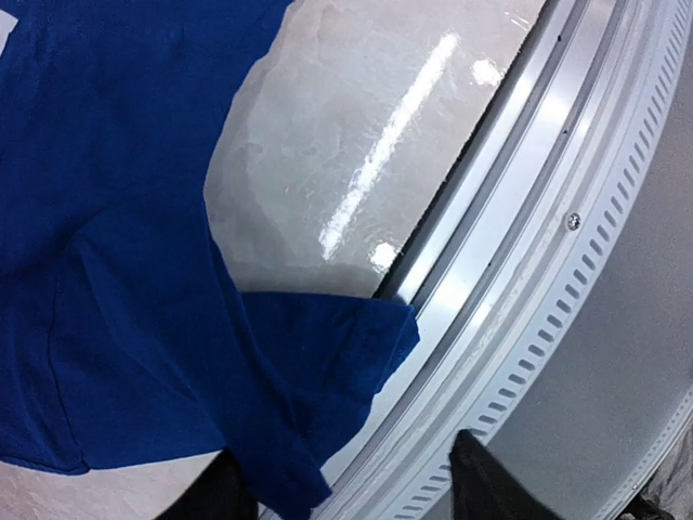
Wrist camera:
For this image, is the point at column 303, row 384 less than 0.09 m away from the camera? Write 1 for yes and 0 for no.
0

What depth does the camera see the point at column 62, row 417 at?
It's 14.5 cm away.

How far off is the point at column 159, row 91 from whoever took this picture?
Estimated at 12.5 cm.

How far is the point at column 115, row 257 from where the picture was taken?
13.2 cm, roughly.

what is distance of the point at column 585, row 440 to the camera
Depth: 27.5 cm.

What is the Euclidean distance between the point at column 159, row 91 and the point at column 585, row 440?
Straight line: 39.7 cm.

